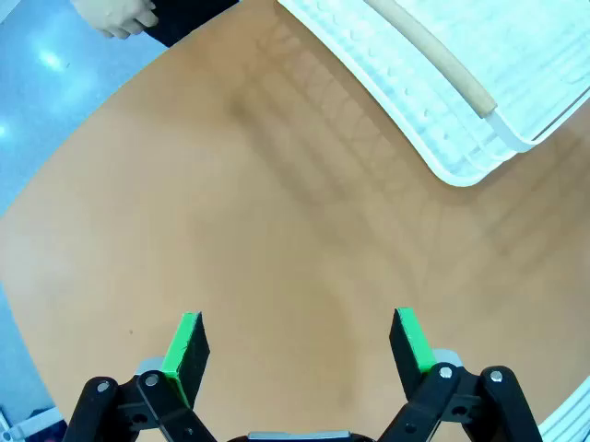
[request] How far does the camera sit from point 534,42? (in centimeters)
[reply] That's 28 cm.
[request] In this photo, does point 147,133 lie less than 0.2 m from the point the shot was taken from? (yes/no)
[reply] No.
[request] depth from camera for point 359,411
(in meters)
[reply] Roughly 0.28 m.
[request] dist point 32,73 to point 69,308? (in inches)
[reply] I'd say 78 in.
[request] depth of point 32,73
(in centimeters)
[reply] Close to 140 cm.
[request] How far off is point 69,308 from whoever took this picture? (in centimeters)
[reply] Depth: 33 cm.
